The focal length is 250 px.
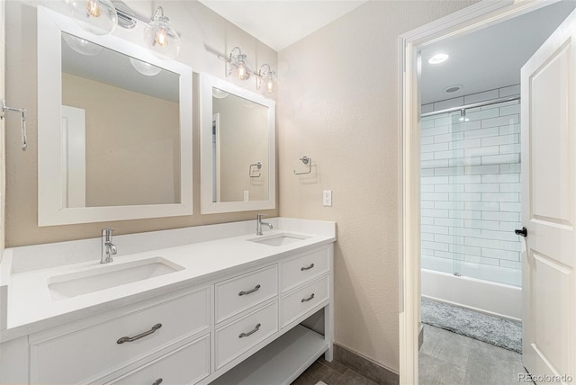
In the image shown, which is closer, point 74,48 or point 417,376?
point 74,48

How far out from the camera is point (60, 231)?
1.11 meters

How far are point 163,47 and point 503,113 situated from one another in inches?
131

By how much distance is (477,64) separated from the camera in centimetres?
220

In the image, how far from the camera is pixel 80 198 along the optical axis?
116cm

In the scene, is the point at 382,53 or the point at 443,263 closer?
the point at 382,53

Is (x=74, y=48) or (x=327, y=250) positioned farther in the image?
(x=327, y=250)

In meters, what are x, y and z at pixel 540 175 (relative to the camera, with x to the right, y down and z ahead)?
(1.42, -0.09, 1.38)

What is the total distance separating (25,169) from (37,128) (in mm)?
182

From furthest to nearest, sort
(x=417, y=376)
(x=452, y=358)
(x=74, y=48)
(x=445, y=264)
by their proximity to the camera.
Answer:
(x=445, y=264), (x=452, y=358), (x=417, y=376), (x=74, y=48)

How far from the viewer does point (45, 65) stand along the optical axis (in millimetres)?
1058

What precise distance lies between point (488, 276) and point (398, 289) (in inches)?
78.0

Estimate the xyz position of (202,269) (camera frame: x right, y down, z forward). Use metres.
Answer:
(-0.36, 0.32, 1.03)

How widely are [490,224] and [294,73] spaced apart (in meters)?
2.70

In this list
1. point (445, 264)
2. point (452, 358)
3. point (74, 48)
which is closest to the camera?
point (74, 48)

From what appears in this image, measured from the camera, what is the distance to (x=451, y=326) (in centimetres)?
207

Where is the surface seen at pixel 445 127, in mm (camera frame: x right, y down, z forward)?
(1959, -814, 3057)

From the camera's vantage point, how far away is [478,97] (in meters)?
2.81

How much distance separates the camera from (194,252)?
4.37ft

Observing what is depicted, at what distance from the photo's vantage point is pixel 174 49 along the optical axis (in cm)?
136

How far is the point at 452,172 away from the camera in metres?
3.01

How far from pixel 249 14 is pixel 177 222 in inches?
58.9

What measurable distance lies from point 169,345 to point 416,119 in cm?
164
